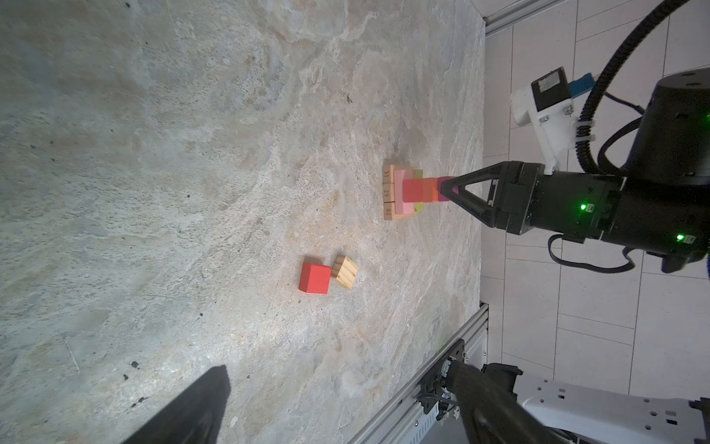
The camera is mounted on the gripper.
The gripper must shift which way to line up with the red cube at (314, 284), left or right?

Left.

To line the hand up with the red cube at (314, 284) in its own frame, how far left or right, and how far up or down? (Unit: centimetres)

Left: 2.8 centimetres and down: 7.9 centimetres.

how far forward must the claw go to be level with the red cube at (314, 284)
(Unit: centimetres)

Approximately 16.1 centimetres.

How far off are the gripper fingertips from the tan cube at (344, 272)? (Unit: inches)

Approximately 8.3 inches.

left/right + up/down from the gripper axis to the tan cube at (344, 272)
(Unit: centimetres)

Right: 0.5 centimetres and down: 8.6 centimetres.

